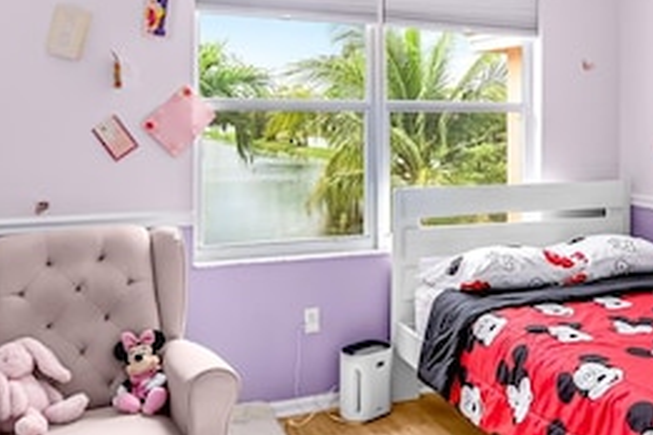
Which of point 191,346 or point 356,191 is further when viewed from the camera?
point 356,191

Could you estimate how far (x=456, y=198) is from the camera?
3.89 metres

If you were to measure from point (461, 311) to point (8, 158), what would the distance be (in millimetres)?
2059

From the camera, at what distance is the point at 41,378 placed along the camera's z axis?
2.80 metres

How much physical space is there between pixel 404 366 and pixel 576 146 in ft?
5.33

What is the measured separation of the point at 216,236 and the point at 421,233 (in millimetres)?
1020

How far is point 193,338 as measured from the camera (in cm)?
366

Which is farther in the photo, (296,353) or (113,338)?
(296,353)

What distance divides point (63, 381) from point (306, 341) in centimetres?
133

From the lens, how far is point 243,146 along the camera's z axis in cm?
380

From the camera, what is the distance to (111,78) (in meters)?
3.40

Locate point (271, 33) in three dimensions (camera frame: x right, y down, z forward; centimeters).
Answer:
(-27, -94, 376)

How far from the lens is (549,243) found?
4.13m

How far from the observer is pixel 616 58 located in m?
4.37

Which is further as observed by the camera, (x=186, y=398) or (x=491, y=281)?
(x=491, y=281)

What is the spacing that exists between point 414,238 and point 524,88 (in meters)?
1.24

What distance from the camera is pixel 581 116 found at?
4.31 meters

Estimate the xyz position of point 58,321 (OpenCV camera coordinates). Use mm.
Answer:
(-974, 363, 2915)

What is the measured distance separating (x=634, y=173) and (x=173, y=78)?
8.76 ft

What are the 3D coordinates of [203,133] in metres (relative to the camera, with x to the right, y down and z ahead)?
(-0.58, -0.42, 3.65)

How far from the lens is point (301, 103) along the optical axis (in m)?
3.81
